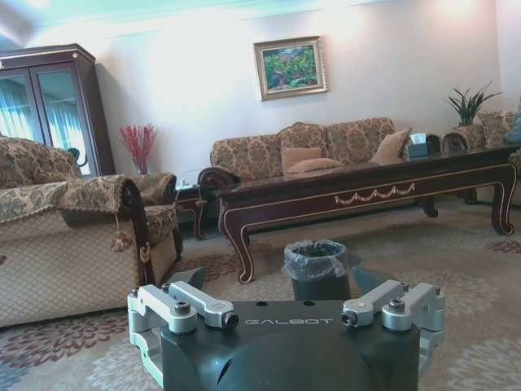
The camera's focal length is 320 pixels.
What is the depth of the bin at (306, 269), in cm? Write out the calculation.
True span ~ 23.4 cm
Opposite edges: (283, 269), (346, 270)
Span in pixels = sqrt((346 - 283)**2 + (270 - 269)**2) = 63 px
Depth = focal length * true span / span in pixels = 320 * 23.4 / 63 = 118.9 cm
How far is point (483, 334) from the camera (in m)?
0.966
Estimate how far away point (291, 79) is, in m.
3.726
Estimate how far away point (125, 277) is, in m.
1.493
